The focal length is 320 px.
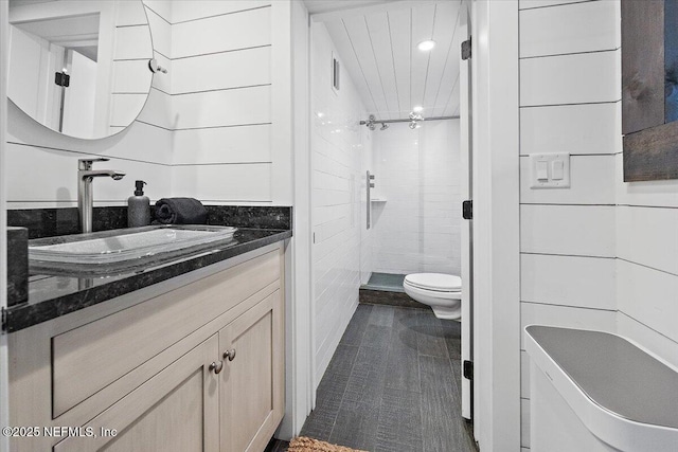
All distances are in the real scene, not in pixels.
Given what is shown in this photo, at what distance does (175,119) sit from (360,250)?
2.35 m

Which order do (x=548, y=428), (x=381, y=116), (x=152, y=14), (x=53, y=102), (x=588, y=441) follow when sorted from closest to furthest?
(x=588, y=441)
(x=548, y=428)
(x=53, y=102)
(x=152, y=14)
(x=381, y=116)

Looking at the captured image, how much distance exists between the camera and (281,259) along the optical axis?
1394mm

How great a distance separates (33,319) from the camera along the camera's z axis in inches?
17.3

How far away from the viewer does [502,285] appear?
1156 millimetres

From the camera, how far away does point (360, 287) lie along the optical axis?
344 centimetres

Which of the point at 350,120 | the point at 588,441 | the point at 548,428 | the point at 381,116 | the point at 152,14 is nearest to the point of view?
the point at 588,441

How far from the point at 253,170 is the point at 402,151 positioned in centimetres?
288

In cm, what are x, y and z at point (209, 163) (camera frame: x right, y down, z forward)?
(-62, -30, 154)

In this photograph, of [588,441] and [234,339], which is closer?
[588,441]

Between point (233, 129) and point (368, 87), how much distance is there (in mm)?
1987

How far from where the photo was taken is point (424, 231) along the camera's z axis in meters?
3.98

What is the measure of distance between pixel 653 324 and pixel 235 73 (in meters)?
1.75

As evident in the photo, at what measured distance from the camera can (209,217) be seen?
5.03 feet

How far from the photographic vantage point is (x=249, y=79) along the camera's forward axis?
57.6 inches

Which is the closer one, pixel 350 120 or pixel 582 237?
pixel 582 237

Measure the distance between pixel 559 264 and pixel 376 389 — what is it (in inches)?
48.9

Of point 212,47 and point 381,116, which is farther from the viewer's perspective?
point 381,116

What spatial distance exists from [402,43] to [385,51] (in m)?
0.15

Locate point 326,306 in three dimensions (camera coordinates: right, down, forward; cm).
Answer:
(-8, 51, 207)

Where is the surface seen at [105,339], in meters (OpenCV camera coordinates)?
(-0.42, 0.20, 0.58)

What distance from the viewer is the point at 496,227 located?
1.15 m

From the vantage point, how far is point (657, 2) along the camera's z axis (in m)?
0.83
